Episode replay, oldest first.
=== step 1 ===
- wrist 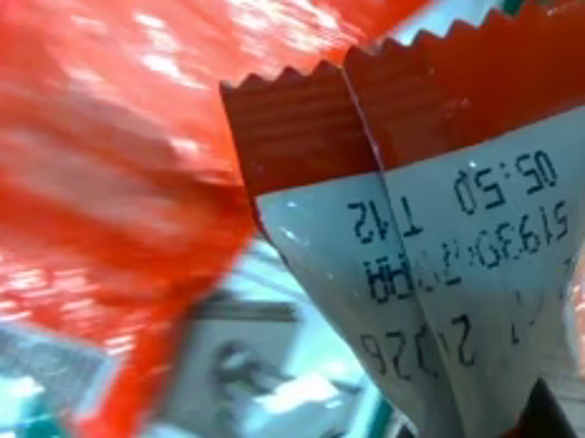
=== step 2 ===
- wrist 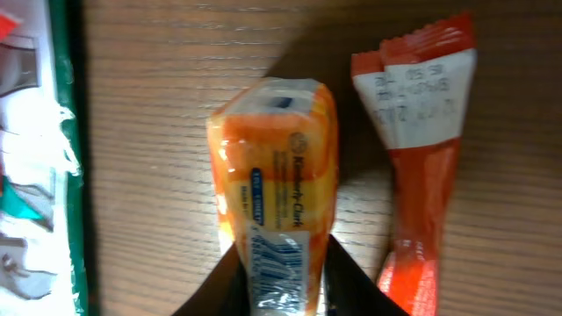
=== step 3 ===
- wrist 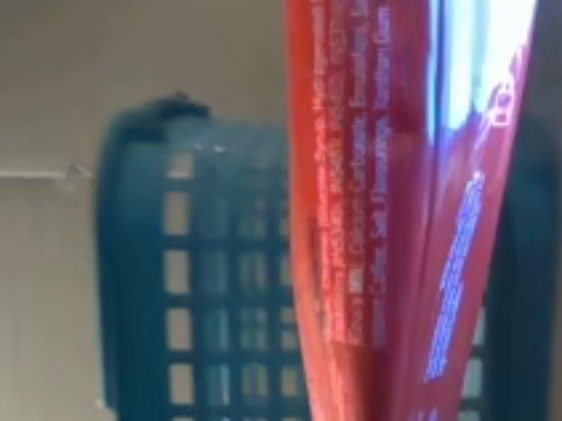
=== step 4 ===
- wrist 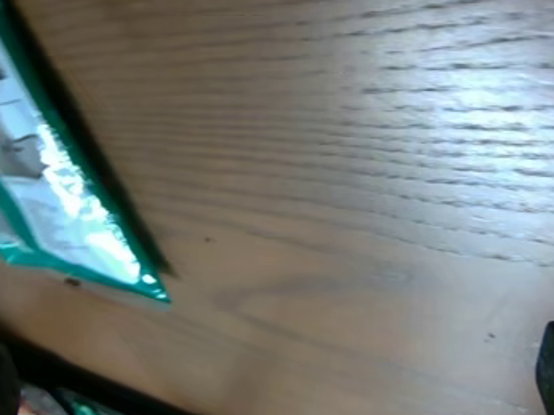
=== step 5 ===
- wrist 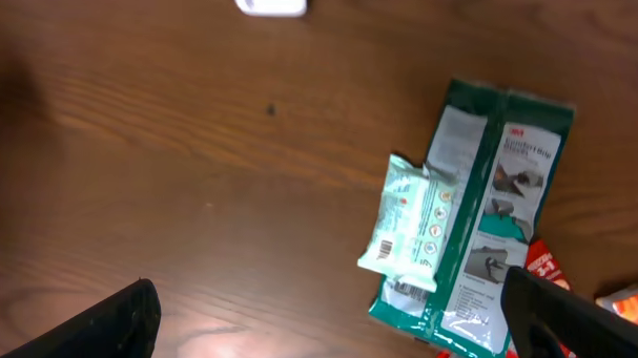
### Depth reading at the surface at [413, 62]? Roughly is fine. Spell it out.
Forty-three centimetres

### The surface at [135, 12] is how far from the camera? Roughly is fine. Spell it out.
Forty-five centimetres

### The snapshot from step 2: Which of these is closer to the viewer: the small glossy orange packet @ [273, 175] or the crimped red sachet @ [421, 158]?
The small glossy orange packet

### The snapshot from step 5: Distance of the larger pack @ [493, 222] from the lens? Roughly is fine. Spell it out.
Thirty-six centimetres

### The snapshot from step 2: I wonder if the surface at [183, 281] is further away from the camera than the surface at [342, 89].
Yes

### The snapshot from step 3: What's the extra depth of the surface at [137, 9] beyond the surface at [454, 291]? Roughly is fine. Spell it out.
Eighty-two centimetres

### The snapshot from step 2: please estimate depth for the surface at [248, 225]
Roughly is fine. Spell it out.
Seven centimetres

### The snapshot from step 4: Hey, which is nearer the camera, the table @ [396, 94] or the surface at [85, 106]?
The table @ [396, 94]

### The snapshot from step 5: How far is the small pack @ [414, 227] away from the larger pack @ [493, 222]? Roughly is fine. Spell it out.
Eight centimetres

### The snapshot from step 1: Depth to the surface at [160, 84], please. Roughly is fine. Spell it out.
Fifteen centimetres

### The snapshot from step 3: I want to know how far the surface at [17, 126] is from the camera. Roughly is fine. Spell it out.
Ninety-four centimetres

